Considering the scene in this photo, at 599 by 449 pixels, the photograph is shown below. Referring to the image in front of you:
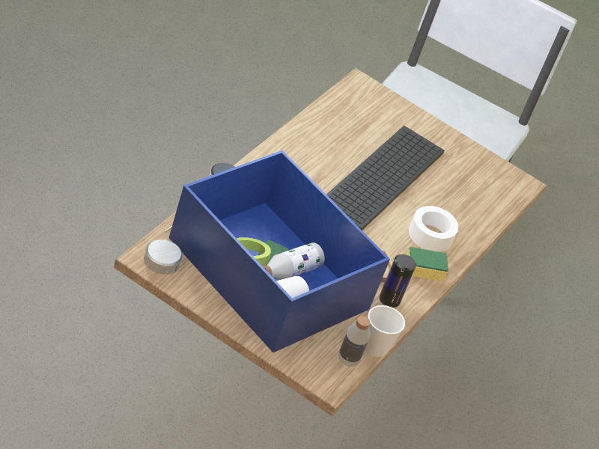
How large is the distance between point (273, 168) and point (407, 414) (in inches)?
39.62

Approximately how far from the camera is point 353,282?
3.857 meters

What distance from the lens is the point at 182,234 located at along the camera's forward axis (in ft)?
13.017

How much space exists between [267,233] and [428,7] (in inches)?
47.93

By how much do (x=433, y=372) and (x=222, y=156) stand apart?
99.6cm

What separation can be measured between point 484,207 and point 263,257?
2.395 ft

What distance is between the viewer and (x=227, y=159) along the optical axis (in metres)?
5.351

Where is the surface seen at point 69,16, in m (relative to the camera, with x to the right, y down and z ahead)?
(-0.762, -0.688, 5.666)

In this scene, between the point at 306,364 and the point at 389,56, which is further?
the point at 389,56

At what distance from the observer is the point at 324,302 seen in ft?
12.572

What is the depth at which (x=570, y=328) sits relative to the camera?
5.187 m

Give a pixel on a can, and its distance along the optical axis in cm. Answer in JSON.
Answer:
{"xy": [162, 257], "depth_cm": 391.3}

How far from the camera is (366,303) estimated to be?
13.057ft

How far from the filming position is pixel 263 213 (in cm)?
415.6

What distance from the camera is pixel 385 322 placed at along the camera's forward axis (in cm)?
392.0

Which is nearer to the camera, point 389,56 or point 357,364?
point 357,364

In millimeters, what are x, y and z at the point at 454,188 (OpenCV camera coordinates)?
(399, -94, 4418)

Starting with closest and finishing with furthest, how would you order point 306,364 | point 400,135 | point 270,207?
point 306,364
point 270,207
point 400,135

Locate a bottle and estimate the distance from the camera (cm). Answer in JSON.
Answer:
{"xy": [296, 261], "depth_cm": 394.5}
